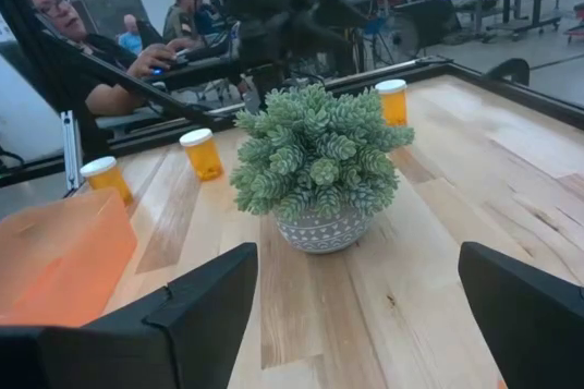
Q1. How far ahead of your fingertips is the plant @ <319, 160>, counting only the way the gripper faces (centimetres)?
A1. 15.9 cm forward.

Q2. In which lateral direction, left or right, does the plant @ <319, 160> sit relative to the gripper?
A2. The plant @ <319, 160>? left.

